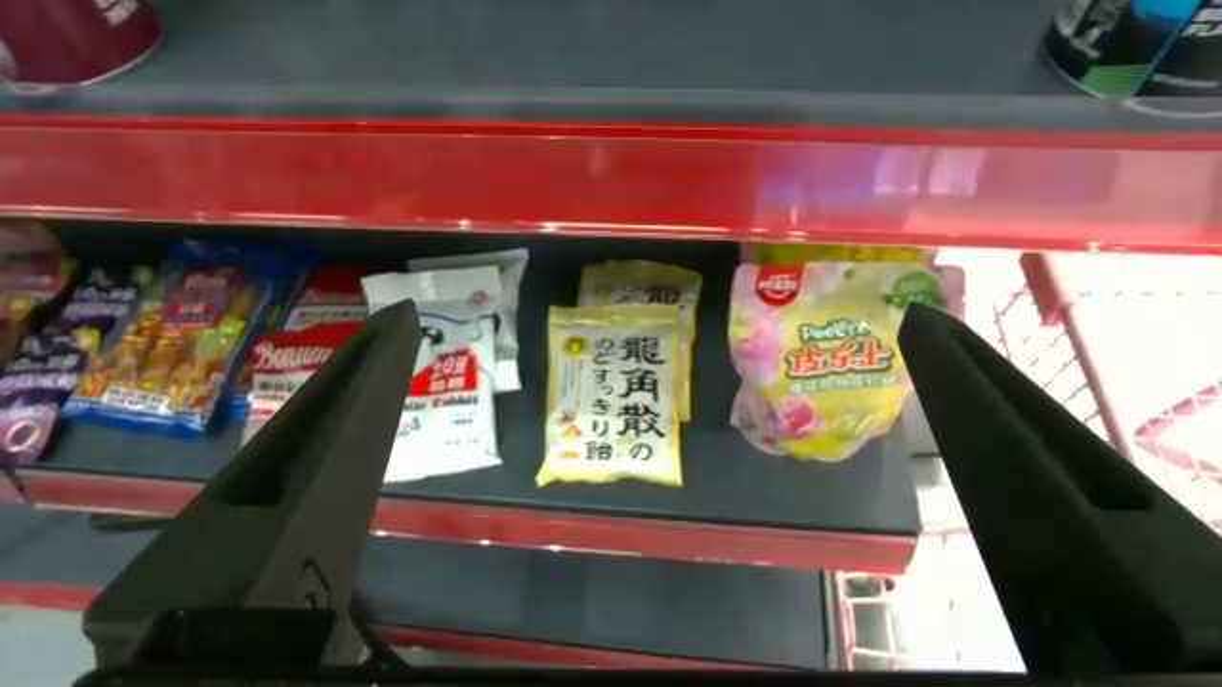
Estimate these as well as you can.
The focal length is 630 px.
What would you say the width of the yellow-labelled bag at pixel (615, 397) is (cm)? about 12.4 cm
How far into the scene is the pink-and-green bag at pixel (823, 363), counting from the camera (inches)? about 19.5 in
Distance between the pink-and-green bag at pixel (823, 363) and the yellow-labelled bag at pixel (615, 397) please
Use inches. about 7.8 in
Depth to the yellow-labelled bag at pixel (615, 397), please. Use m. about 0.602 m
